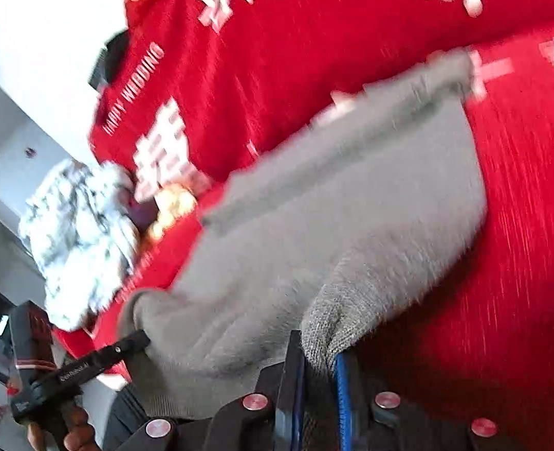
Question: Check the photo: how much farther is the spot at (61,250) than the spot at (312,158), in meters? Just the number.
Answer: 0.603

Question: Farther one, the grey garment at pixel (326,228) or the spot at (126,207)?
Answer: spot at (126,207)

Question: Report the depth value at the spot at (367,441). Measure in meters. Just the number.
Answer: 0.060

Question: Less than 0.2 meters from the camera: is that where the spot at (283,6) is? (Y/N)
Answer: N

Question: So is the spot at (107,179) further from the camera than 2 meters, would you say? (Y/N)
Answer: N

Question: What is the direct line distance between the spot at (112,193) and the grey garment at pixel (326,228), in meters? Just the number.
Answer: 0.979

